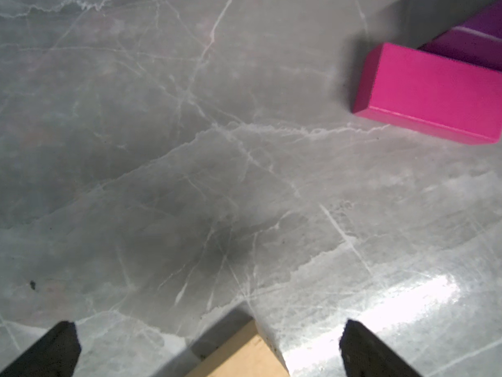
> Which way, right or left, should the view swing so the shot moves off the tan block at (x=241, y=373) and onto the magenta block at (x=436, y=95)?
right
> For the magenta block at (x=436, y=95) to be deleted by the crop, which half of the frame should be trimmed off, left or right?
right
